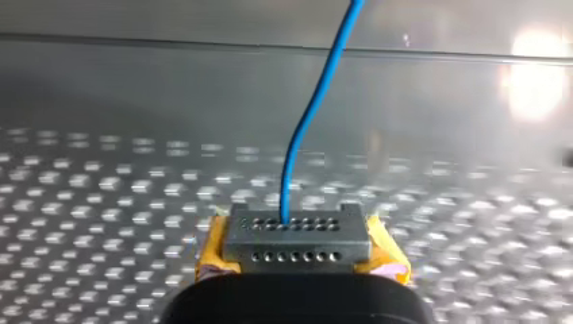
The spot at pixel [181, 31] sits 207 mm from the camera.
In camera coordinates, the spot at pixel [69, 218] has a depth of 252 mm.
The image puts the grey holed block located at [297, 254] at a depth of 109 mm.
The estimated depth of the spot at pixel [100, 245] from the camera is 254 mm.
